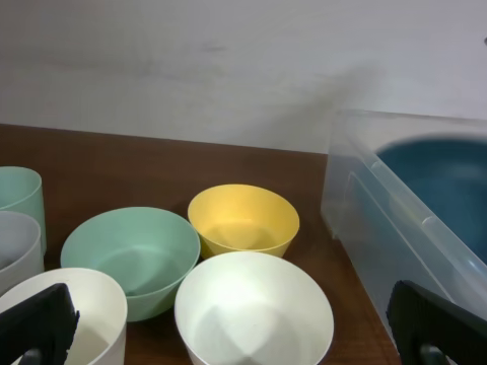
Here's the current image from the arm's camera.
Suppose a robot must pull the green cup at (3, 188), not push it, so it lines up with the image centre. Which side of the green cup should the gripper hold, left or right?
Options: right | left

right

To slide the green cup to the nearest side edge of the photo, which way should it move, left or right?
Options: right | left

left

